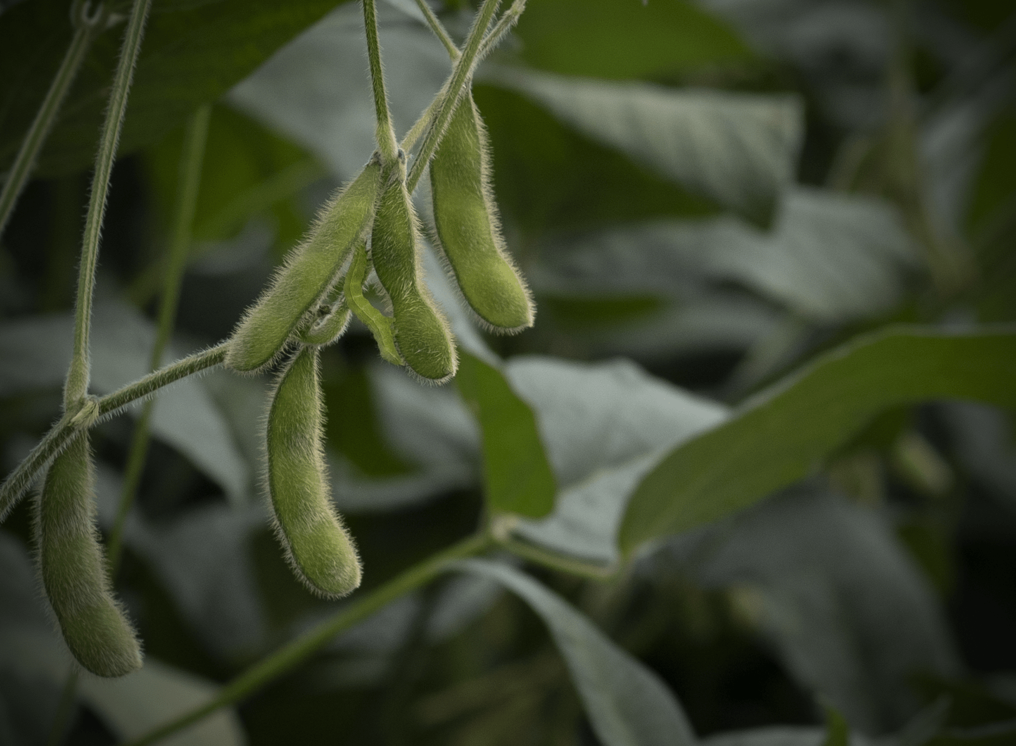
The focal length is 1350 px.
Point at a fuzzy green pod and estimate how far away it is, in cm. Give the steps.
Pixel: (306, 484)
Endpoints: (294, 356), (324, 596)
Apparent span = √((324 - 294)² + (596 - 356)²) = 242 px
Real span ≈ 4.5 cm
Distance from the camera = focal length · real span / apparent span = 1350 · 4.5 / 242 = 25.1 cm
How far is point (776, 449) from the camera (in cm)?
35.2
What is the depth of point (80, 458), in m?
0.26
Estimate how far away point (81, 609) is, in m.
0.25
